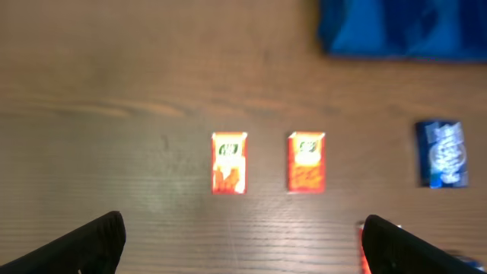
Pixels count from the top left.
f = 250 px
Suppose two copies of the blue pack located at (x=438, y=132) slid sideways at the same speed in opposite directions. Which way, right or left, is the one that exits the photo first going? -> Right
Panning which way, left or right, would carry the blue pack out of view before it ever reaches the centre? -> Left
